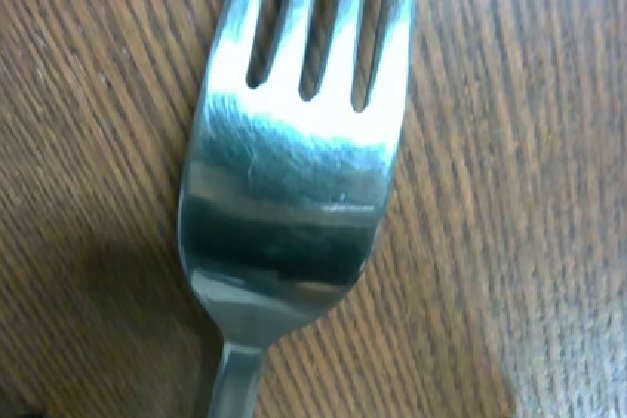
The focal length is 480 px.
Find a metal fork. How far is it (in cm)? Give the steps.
Pixel: (291, 156)
Edges: (180, 246), (358, 277)
Apparent span = sqrt((358 - 180)**2 + (277 - 246)**2) = 181 px
Actual span ~ 2.7 cm
Depth = focal length * actual span / apparent span = 480 * 2.7 / 181 = 7.2 cm
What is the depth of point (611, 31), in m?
0.070
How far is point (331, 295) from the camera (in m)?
0.073
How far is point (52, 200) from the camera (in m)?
0.078
